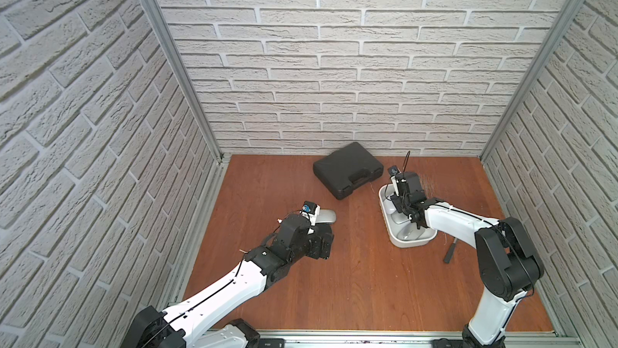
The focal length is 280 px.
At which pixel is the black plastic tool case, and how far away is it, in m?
(342, 171), 1.112 m
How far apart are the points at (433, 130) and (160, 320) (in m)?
1.09
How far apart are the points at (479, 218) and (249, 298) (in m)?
0.49
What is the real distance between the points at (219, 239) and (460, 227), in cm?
78.3
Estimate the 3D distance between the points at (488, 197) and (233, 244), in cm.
98.4
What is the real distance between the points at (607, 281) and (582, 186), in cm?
24.6
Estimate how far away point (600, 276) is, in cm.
71.2
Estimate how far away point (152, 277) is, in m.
0.84
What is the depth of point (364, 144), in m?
1.22
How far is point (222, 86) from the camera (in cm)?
100.9
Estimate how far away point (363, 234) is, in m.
1.00
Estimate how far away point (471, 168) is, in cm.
119.9
